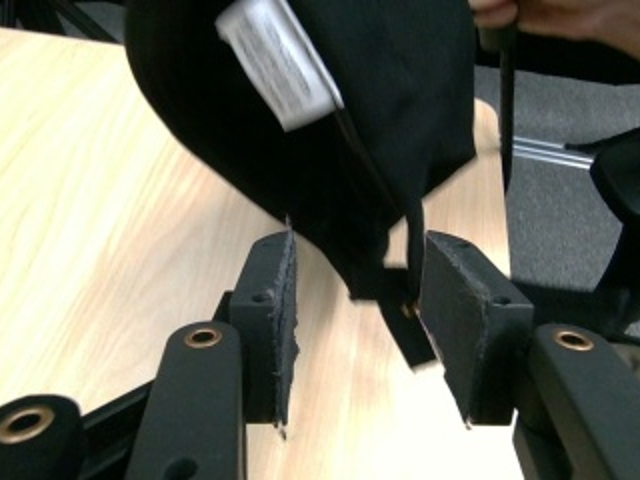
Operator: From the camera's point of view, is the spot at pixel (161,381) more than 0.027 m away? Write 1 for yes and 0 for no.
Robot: 1
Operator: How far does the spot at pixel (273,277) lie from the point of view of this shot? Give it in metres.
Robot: The spot at pixel (273,277) sits about 0.083 m away.
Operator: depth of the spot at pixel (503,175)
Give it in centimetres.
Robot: I'd say 39.2 cm.
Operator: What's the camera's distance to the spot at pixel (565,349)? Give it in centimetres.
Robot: Roughly 6.6 cm.
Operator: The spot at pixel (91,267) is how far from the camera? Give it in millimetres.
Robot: It's roughly 311 mm from the lens.
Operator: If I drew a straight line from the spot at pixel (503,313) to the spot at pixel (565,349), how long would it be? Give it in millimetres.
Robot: approx 11 mm
